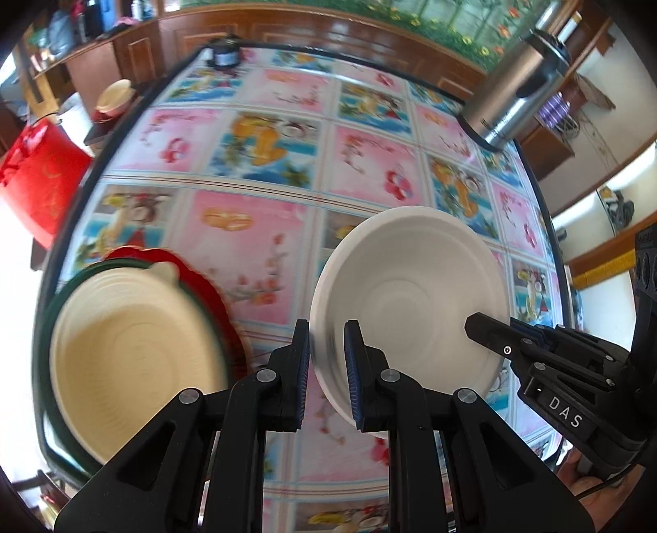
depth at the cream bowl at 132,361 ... 14 centimetres
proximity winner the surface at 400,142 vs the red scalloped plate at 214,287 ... the red scalloped plate at 214,287
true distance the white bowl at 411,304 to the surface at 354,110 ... 32 centimetres
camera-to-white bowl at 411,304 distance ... 17 centimetres
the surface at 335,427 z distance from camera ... 19 centimetres
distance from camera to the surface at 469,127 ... 39 centimetres
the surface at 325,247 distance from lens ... 25 centimetres
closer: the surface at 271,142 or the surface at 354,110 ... the surface at 271,142
